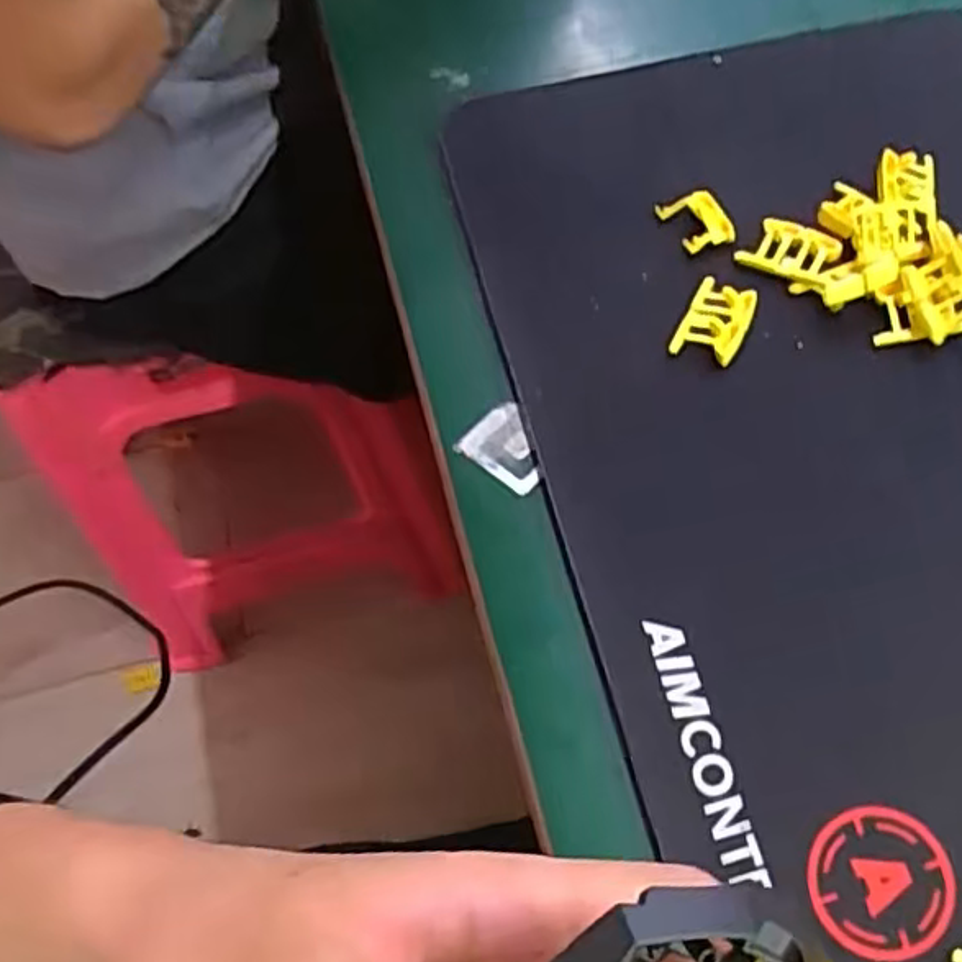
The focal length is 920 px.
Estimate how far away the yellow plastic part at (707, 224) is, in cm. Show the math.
Endpoints: (658, 220), (715, 198)
Actual size ≈ 2.8 cm
Size in the image = √((715 − 658)² + (220 − 198)²) = 61 px
Depth = focal length × actual size / size in the image = 920 × 2.8 / 61 = 42.2 cm
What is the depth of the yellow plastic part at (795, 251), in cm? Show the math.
Endpoints: (740, 249), (820, 290)
Actual size ≈ 4.0 cm
Size in the image = √((820 − 740)² + (290 − 249)²) = 90 px
Depth = focal length × actual size / size in the image = 920 × 4.0 / 90 = 40.9 cm
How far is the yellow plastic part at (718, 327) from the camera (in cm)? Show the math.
Endpoints: (713, 276), (676, 355)
Actual size ≈ 3.7 cm
Size in the image = √((713 − 676)² + (355 − 276)²) = 87 px
Depth = focal length × actual size / size in the image = 920 × 3.7 / 87 = 39.1 cm
